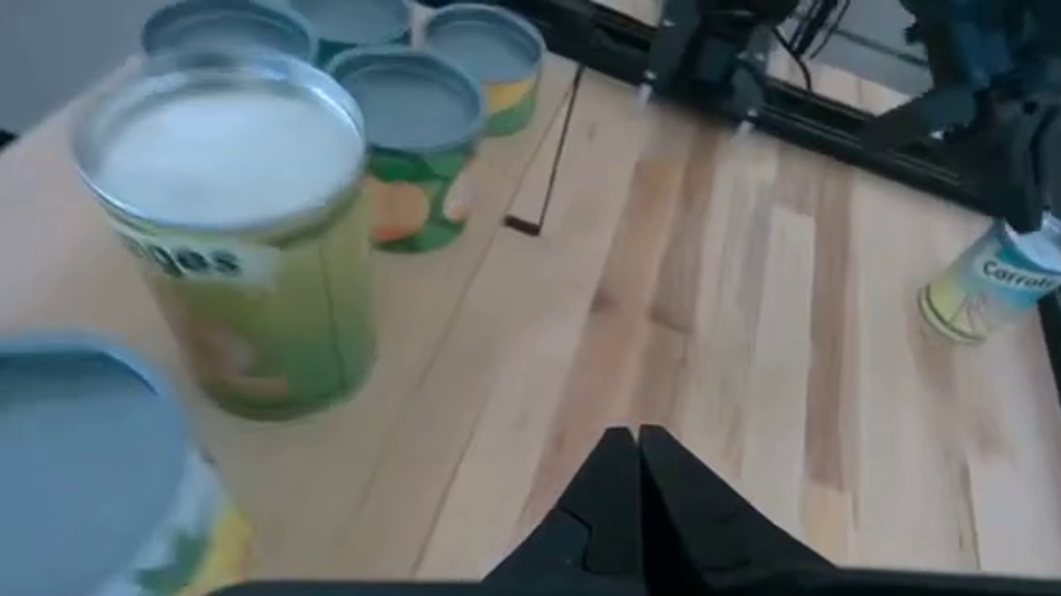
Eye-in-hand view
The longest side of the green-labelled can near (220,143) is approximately 11.2 cm.
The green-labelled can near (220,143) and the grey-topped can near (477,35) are 20.2 cm apart.
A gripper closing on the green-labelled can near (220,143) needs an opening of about 6.7 cm.
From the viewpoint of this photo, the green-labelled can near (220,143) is 16.0 cm away.
